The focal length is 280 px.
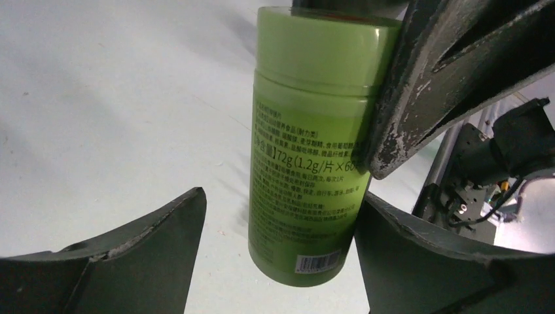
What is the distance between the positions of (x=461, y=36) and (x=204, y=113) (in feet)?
1.082

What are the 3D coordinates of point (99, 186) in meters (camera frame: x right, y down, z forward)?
(-0.187, 0.031, 0.291)

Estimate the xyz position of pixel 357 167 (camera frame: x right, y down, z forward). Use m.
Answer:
(0.026, 0.003, 0.093)

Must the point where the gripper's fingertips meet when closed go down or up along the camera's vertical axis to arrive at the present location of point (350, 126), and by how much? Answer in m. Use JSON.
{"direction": "up", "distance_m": 0.028}

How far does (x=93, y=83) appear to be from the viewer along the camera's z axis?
0.337m

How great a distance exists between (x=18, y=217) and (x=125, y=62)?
0.692 feet

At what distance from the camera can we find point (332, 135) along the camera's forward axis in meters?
0.083

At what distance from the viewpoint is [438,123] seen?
0.086 metres

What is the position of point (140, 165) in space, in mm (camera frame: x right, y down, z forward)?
(-155, 9, 313)

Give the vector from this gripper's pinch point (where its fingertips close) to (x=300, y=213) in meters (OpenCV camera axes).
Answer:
(0.009, 0.001, -0.050)

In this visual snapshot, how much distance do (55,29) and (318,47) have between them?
42.7cm

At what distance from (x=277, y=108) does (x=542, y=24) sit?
7.2 centimetres

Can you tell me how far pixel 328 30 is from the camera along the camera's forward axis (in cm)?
7.0

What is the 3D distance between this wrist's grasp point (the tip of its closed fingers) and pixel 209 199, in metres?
0.190

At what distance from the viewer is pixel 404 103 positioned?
0.248 feet

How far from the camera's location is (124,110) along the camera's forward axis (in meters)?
0.335

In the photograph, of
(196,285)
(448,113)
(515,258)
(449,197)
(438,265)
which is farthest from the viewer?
(449,197)

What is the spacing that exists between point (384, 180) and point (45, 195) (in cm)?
40.6

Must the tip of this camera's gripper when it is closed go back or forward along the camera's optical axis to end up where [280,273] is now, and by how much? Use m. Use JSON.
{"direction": "back", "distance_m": 0.034}

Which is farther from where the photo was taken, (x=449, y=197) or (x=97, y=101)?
(x=449, y=197)

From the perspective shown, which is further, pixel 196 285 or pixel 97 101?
pixel 97 101

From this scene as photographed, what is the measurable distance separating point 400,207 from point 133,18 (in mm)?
463

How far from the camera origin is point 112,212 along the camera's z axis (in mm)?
285

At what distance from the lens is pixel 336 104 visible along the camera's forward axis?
0.256 feet

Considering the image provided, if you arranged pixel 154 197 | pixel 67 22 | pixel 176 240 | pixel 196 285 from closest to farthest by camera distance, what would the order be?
pixel 176 240, pixel 196 285, pixel 154 197, pixel 67 22

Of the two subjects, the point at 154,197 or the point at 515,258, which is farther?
the point at 154,197

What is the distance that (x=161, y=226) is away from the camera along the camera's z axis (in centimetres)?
9.4
